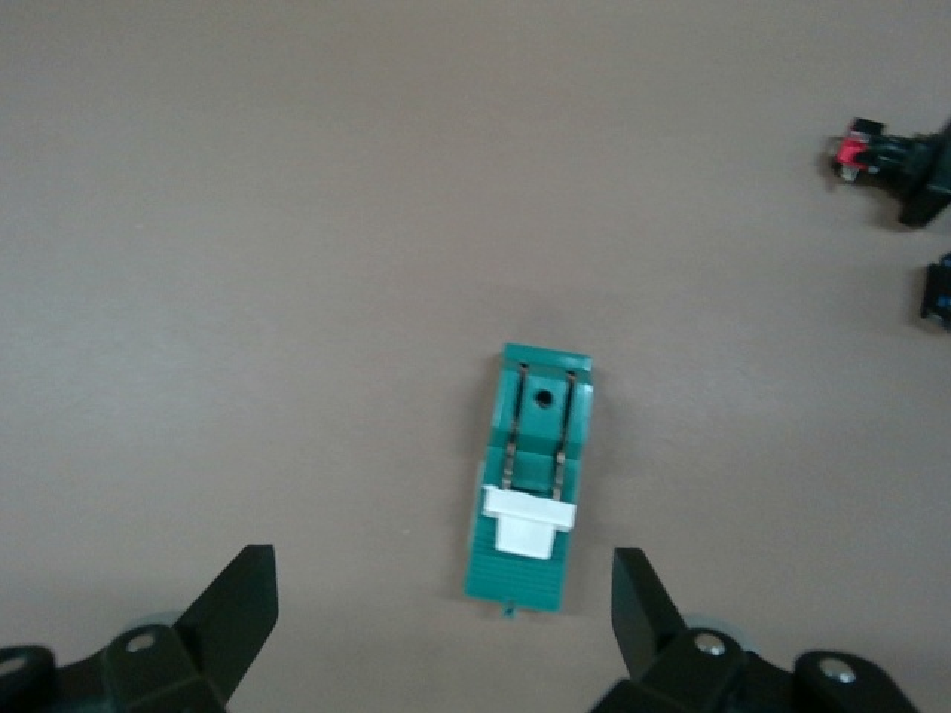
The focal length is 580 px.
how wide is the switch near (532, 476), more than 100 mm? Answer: No
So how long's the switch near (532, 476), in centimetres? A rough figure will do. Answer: 12 cm
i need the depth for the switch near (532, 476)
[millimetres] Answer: 260 mm
